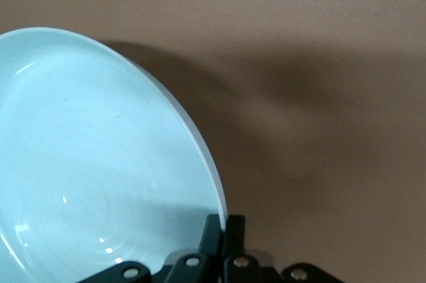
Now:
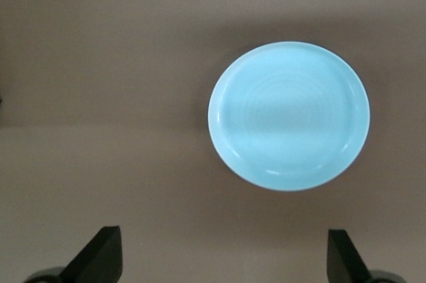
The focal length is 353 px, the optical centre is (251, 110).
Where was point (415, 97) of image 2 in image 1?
[354, 193]
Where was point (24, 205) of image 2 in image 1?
out of view
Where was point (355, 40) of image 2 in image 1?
[258, 65]
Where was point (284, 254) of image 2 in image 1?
out of view
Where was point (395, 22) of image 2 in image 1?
[337, 45]
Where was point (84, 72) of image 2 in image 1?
out of view
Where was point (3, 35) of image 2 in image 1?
out of view
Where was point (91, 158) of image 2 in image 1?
out of view
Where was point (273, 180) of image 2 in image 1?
out of view
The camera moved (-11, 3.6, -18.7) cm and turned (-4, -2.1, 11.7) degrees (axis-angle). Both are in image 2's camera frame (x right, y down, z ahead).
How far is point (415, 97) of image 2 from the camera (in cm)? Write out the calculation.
Match in image 1: (354, 193)
Lens distortion: small
Without the rotation = (354, 193) rotated by (4, 2.1, -11.7) degrees = (379, 145)
Parallax in y = 145 - 97 = 48 px
Pixels from centre = 145 - 110 = 35 px
Depth = (focal length × move down - pixels from centre × move ahead) / parallax = (353 × 3.6 - 35 × (-18.7)) / 48 = (1270.8 - (-654.5)) / 48 = 1925.3 / 48 = 40.1 cm
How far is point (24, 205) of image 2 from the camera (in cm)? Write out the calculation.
Match in image 1: out of view, so can't triangulate
Estimated depth ≈ 49.8 cm
